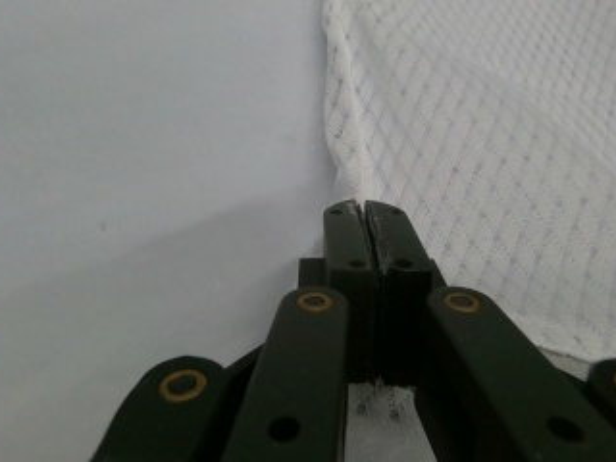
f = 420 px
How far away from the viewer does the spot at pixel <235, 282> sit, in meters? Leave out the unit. 0.112
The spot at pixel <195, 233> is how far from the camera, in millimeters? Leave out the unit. 113
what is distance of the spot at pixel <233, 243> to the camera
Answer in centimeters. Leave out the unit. 11.5
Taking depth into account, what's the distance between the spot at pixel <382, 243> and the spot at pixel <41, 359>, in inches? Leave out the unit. 3.2
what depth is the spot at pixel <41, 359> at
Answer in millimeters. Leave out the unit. 95
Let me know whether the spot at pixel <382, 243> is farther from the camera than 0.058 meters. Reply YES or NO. YES
